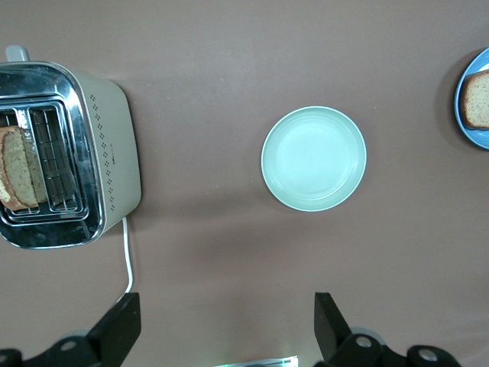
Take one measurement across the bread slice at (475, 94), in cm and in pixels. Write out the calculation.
Actual span ≈ 9.9 cm
Edges: (475, 73), (475, 128)
Apparent span = 128 - 73 = 55 px
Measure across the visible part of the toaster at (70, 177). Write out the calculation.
Actual span ≈ 23.6 cm
Edges: (70, 71), (70, 245)
Apparent span = 245 - 71 = 174 px
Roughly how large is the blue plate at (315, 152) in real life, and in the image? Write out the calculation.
Actual span ≈ 20.0 cm
Edges: (314, 106), (314, 211)
Apparent span = 211 - 106 = 105 px
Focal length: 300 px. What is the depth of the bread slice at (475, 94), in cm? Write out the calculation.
Distance = focal length * actual span / apparent span = 300 * 9.9 / 55 = 54.0 cm
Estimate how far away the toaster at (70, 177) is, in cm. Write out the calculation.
Distance = focal length * actual span / apparent span = 300 * 23.6 / 174 = 40.7 cm
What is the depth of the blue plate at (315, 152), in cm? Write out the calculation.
Distance = focal length * actual span / apparent span = 300 * 20.0 / 105 = 57.1 cm
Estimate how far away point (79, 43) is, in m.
0.53
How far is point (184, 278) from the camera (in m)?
0.63
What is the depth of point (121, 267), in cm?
61.7
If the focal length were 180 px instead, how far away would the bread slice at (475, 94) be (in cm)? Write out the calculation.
Distance = focal length * actual span / apparent span = 180 * 9.9 / 55 = 32.4 cm
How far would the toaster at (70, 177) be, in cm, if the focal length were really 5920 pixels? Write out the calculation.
Distance = focal length * actual span / apparent span = 5920 * 23.6 / 174 = 802.9 cm
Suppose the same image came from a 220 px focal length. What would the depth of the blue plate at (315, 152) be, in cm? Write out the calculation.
Distance = focal length * actual span / apparent span = 220 * 20.0 / 105 = 41.9 cm
